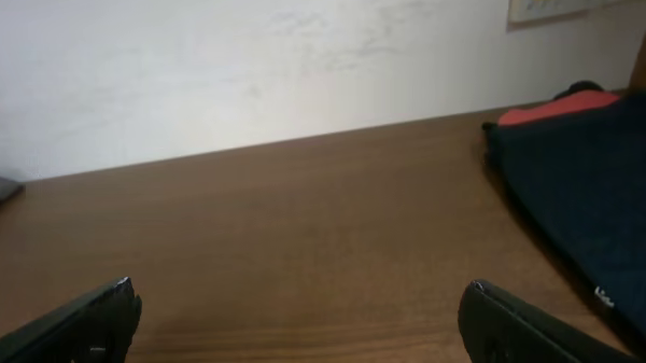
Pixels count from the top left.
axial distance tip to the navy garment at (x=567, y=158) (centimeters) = 29
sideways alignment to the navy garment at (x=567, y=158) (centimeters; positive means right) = +30
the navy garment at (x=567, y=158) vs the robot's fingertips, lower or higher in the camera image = higher
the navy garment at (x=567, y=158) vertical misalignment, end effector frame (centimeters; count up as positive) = -8
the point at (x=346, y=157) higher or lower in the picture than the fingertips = higher
